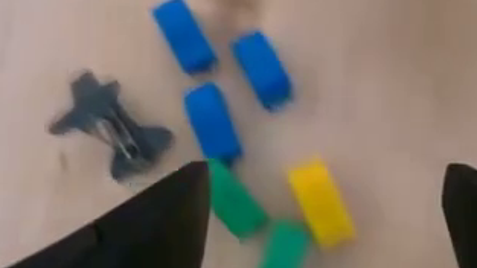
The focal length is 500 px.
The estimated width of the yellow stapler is 18 mm.
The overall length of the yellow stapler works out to 38 mm.
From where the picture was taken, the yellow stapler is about 220 mm away.
